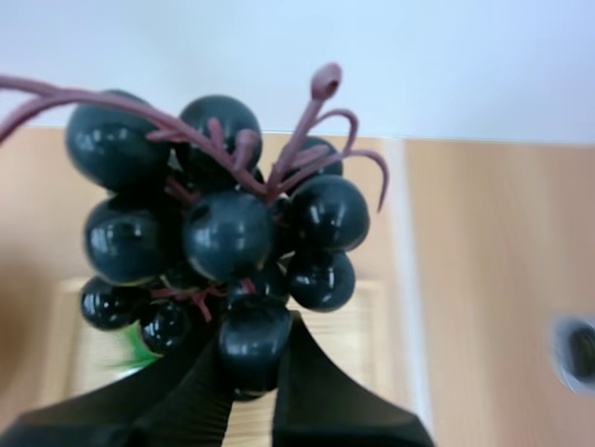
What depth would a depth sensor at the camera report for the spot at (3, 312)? 0.296 m
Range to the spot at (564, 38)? 0.242 m
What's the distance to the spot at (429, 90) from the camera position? 0.299 m
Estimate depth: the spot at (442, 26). 0.234 m
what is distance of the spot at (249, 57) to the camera 0.264 m
